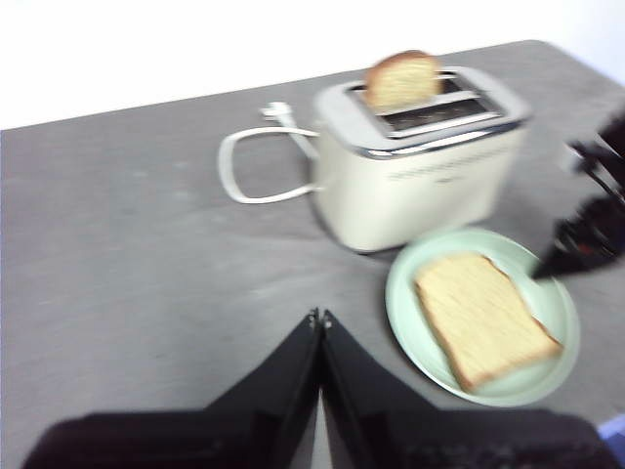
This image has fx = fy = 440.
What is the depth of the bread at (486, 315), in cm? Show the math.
True span ≈ 15.8 cm
Edges: (456, 254), (512, 368)
Span in pixels = sqrt((512 - 456)^2 + (368 - 254)^2) = 127 px
Distance = focal length * true span / span in pixels = 440 * 15.8 / 127 = 54.7 cm
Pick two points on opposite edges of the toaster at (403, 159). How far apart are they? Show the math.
True span ≈ 26.6 cm
Edges: (312, 174), (521, 142)
Span in pixels = sqrt((521 - 312)^2 + (174 - 142)^2) = 211 px
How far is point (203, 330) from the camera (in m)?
0.521
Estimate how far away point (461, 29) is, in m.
1.043
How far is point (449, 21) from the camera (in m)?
1.011
